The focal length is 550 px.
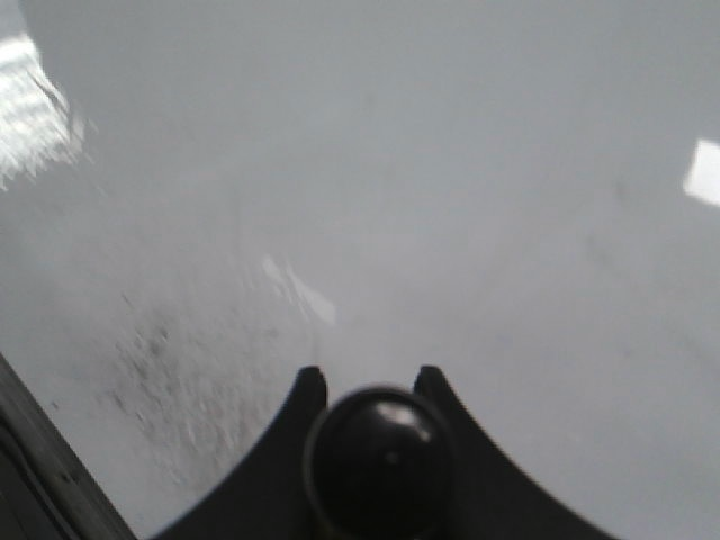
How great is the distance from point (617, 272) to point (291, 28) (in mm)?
229

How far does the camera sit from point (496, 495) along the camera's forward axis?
7.2 cm

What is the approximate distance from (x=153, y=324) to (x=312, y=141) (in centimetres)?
13.8

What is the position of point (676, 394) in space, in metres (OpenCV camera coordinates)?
(0.118, 0.051, 0.210)

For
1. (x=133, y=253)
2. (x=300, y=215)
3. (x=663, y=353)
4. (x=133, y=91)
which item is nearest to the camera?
(x=663, y=353)

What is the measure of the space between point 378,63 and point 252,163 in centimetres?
9.1

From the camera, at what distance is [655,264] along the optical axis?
0.22 m

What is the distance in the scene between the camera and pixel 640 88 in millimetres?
241

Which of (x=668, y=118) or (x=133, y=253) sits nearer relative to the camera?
(x=668, y=118)

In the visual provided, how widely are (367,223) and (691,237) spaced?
14.2cm

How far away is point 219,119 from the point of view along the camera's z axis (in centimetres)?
33.8

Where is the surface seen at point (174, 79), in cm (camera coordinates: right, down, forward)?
(-12.3, -11.7, 36.2)

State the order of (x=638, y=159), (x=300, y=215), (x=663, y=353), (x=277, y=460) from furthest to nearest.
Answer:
(x=300, y=215) > (x=638, y=159) > (x=663, y=353) > (x=277, y=460)

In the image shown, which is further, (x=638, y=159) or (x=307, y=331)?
(x=307, y=331)

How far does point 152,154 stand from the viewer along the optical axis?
1.159 ft

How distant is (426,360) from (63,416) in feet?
0.71

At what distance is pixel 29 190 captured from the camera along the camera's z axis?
390mm

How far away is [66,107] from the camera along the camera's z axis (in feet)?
1.31

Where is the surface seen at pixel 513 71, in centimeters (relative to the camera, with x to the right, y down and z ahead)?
(7.2, -9.0, 26.6)

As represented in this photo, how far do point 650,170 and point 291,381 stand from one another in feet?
0.62

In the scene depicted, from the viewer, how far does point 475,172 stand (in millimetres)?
263

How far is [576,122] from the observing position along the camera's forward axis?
0.817ft

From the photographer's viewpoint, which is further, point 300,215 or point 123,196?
point 123,196
